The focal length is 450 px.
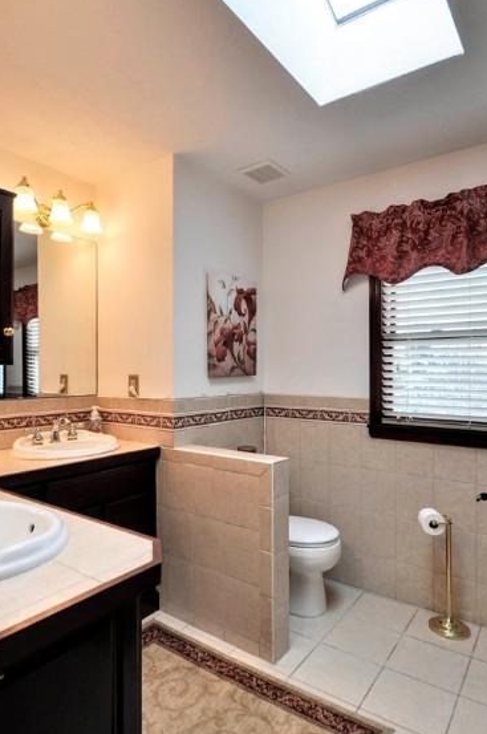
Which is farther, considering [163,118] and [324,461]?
[324,461]

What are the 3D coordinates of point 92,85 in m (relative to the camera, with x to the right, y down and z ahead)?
(-0.60, -1.12, 1.74)

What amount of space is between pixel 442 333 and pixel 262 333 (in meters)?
1.12

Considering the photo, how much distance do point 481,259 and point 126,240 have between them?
187 centimetres

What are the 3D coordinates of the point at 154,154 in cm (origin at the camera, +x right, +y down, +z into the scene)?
(-47, -112, 232)

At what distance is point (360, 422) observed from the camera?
2.62 m

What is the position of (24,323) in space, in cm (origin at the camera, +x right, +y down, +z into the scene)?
(-114, -23, 228)

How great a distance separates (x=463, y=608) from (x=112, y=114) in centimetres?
291

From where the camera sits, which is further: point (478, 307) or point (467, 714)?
point (478, 307)

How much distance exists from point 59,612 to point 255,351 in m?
2.26

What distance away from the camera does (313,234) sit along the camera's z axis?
2.83 m

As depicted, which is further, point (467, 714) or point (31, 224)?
point (31, 224)

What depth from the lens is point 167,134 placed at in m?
2.13

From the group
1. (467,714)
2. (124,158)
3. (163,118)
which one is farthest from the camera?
(124,158)

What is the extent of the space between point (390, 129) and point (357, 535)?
2156 millimetres

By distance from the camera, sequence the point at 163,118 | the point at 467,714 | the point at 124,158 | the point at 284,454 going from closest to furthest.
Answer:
the point at 467,714 < the point at 163,118 < the point at 124,158 < the point at 284,454

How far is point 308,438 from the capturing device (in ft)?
9.27

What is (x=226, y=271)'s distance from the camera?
270cm

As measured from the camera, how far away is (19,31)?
57.3 inches

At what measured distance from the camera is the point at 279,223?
2973 mm

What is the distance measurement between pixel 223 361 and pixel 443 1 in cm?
185

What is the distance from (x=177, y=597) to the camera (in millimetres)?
2286

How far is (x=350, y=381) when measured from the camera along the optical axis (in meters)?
2.68
